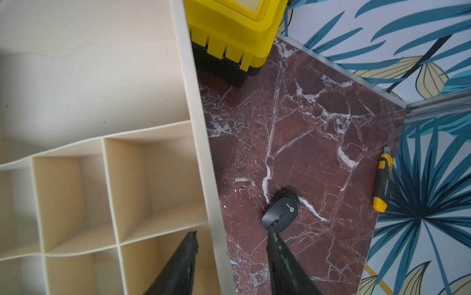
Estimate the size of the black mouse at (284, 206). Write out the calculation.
Actual size ≈ 9.8 cm
Endpoints: (267, 229), (295, 193)
Apparent size = sqrt((295 - 267)^2 + (229 - 193)^2) = 46 px
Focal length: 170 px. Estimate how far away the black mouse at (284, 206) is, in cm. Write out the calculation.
Distance = focal length * actual size / apparent size = 170 * 9.8 / 46 = 36.2 cm
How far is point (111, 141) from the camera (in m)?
0.097
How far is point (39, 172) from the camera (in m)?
0.097
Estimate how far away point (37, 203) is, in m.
0.095
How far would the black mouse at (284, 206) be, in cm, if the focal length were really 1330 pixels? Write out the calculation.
Distance = focal length * actual size / apparent size = 1330 * 9.8 / 46 = 283.3 cm
